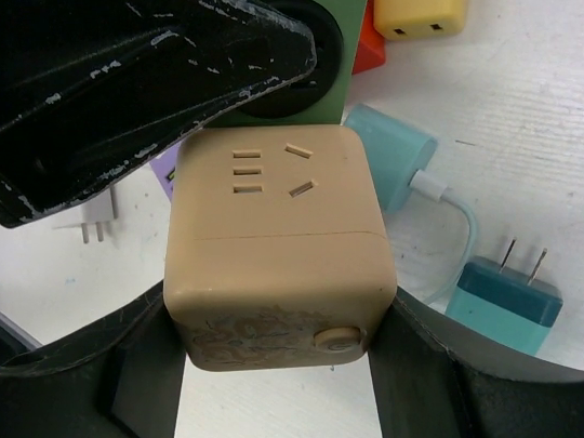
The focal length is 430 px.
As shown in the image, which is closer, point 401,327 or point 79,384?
point 79,384

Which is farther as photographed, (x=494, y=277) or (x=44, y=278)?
(x=44, y=278)

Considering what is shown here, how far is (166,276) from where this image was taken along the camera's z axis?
103 millimetres

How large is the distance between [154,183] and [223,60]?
0.783 feet

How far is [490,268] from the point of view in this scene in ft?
0.63

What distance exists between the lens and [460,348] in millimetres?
80

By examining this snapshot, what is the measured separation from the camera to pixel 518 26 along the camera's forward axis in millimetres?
200

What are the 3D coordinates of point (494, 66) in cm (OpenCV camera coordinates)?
(9.7, -7.3, 20.6)

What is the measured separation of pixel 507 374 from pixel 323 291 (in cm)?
4.6

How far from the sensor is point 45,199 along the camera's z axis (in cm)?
9.9

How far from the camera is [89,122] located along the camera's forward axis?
3.92 inches

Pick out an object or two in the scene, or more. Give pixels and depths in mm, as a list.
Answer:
- beige cube plug [278, 223]: 106 mm

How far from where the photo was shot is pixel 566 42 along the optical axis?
0.19m

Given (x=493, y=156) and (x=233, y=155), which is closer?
(x=233, y=155)

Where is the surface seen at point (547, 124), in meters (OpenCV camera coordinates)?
(0.117, -0.043, 0.197)

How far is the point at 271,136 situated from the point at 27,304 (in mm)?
412

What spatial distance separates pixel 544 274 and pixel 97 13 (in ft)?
0.68

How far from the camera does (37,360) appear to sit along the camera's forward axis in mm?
71
